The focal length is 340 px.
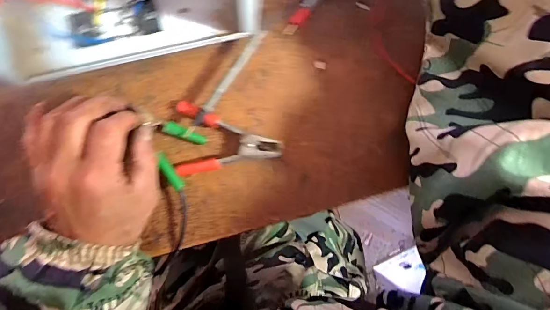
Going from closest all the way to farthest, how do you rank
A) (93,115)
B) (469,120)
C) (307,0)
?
(93,115), (469,120), (307,0)

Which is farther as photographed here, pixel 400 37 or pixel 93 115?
pixel 400 37

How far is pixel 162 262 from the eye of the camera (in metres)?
0.600

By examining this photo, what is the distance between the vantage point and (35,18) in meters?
0.319

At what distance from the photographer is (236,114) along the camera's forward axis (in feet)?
1.147

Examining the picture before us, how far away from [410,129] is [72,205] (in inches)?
12.06

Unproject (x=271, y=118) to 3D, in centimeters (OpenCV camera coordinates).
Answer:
(-0.3, -3.8, 35.0)

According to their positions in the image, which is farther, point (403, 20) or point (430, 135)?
point (403, 20)

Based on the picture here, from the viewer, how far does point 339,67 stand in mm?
360

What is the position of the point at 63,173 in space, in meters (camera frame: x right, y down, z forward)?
(-0.161, 0.014, 0.259)

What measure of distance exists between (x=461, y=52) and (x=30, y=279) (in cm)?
41.7

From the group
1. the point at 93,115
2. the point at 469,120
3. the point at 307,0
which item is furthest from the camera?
the point at 307,0

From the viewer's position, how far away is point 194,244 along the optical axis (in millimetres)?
344

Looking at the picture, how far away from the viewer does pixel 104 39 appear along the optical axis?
1.044ft

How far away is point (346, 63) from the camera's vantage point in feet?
1.183

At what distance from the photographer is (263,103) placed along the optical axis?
0.354 m

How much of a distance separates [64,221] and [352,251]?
2.066 feet

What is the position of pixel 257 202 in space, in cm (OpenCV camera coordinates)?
(-1.7, 4.8, 35.0)

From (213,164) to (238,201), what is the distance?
4.6 cm

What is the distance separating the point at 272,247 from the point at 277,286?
97mm

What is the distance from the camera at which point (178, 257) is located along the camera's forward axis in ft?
1.987

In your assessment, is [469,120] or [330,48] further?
[330,48]

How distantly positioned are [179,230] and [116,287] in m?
0.078
